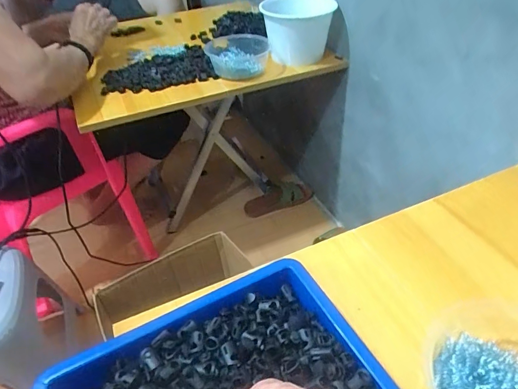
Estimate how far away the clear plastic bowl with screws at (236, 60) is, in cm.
84.4
